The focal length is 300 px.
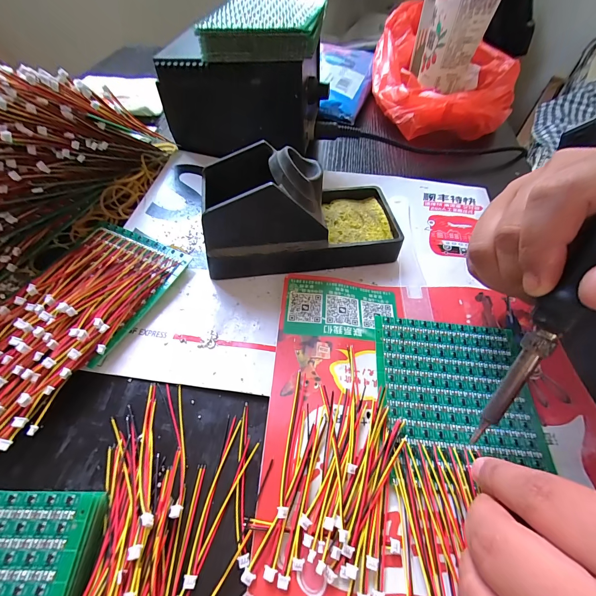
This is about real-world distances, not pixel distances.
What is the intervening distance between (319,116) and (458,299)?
0.910 ft

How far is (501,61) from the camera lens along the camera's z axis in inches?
15.13

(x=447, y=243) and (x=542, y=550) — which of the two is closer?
(x=542, y=550)

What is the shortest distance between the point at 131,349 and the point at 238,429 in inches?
3.52

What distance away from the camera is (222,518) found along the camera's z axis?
14.9 cm

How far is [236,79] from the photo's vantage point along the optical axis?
26.8 centimetres

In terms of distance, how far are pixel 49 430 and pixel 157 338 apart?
7.3 cm

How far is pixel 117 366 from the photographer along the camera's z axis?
19.2cm

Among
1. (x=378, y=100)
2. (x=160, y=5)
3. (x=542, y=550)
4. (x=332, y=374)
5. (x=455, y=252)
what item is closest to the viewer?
(x=542, y=550)

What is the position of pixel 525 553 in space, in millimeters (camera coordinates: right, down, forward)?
(75, 85, 100)

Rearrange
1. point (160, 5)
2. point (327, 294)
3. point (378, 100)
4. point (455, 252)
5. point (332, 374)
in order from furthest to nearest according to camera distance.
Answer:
point (160, 5), point (378, 100), point (455, 252), point (327, 294), point (332, 374)

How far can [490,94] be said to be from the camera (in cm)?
35.8

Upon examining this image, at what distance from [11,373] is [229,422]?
124 mm

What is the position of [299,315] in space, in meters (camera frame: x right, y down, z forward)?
(0.001, 0.012, 0.213)

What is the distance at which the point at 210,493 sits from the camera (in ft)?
0.511

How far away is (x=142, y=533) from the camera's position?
5.39 inches

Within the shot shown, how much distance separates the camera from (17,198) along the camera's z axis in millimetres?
214

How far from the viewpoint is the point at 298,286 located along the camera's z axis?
0.736 ft

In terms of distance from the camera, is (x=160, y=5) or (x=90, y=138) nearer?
(x=90, y=138)

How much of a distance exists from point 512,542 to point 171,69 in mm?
381

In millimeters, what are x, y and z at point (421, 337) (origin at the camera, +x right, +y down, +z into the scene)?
(83, 26, 203)

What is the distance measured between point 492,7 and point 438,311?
34.3cm

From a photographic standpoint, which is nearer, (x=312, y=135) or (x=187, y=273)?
(x=187, y=273)
